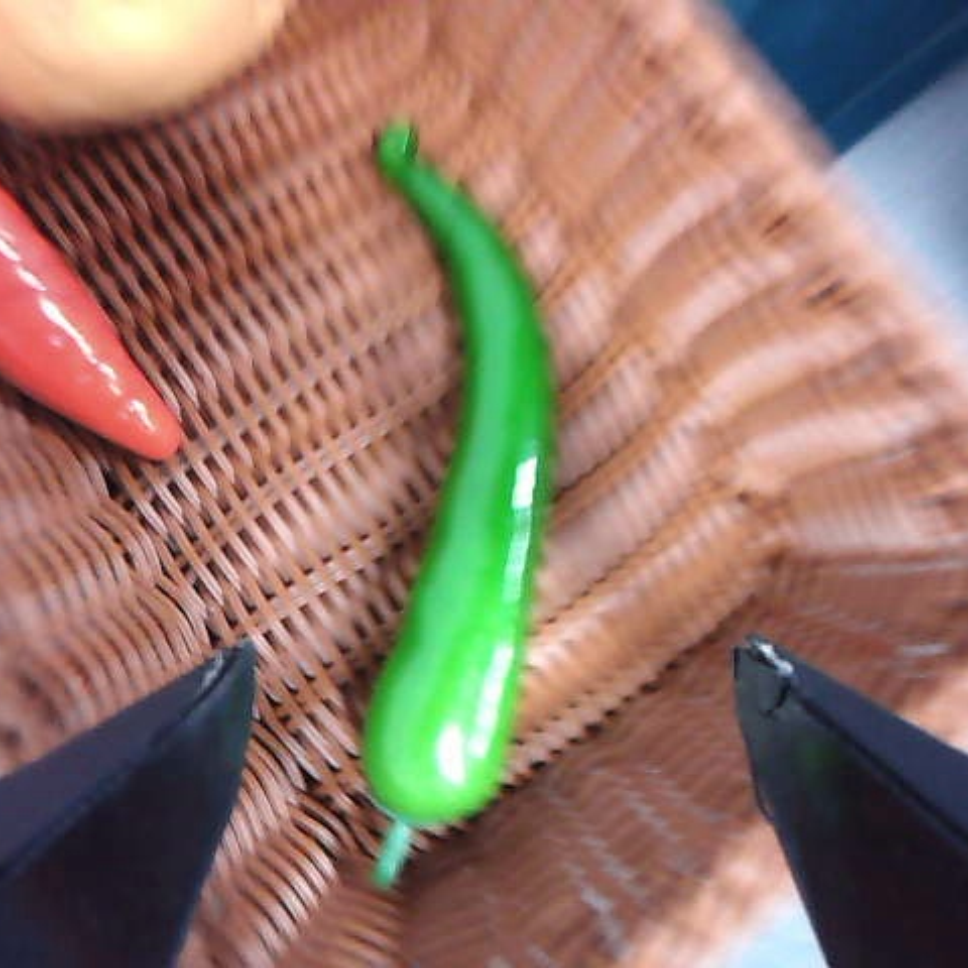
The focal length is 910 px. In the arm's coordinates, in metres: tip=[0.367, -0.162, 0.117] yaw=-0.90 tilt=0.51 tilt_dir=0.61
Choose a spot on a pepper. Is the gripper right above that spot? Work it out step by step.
Pepper: pixel (468, 525)
Spot straight below the gripper: (490, 655)
Gap right in the image ≈ -0.005 m
Gap up in the image ≈ 0.028 m
Image right, in the arm's axes = (cos(yaw), sin(yaw)) = (cos(-0.90), sin(-0.90)) = (0.622, -0.783)
Image up, in the arm's axes = (-sin(yaw), cos(yaw)) = (0.783, 0.622)
Move = gap right × image right + gap up × image up = -0.005 × (0.622, -0.783) + 0.028 × (0.783, 0.622) = (0.019, 0.021) m
Target = tip + move = (0.367, -0.162) + (0.019, 0.021) = (0.386, -0.141) m
Length of the move = √(0.019² + 0.021²) = 0.028 m
Lined up (within 0.02 m)? 0.028 ≥ 0.02, so no
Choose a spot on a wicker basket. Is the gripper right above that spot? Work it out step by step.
Wicker basket: pixel (787, 422)
Spot straight below the gripper: (490, 655)
Gap right in the image ≈ 0.071 m
Gap up in the image ≈ 0.054 m
Image right, in the arm's axes = (cos(yaw), sin(yaw)) = (cos(-0.90), sin(-0.90)) = (0.622, -0.783)
Image up, in the arm's axes = (-sin(yaw), cos(yaw)) = (0.783, 0.622)
Move = gap right × image right + gap up × image up = 0.071 × (0.622, -0.783) + 0.054 × (0.783, 0.622) = (0.086, -0.022) m
Target = tip + move = (0.367, -0.162) + (0.086, -0.022) = (0.453, -0.184) m
Length of the move = √(0.086² + (-0.022)²) = 0.089 m
Lined up (within 0.02 m)? 0.089 ≥ 0.02, so no
